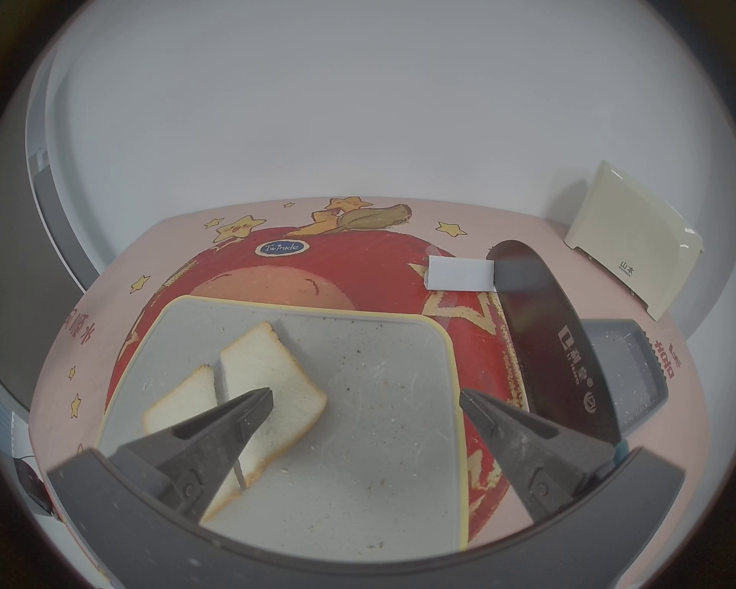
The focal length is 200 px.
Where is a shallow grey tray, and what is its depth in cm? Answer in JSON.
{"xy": [392, 395], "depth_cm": 10.5}
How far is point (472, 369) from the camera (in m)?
0.116
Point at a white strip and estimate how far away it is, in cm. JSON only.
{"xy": [448, 273], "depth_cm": 15.6}
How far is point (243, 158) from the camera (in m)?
0.280
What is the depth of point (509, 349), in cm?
12.5
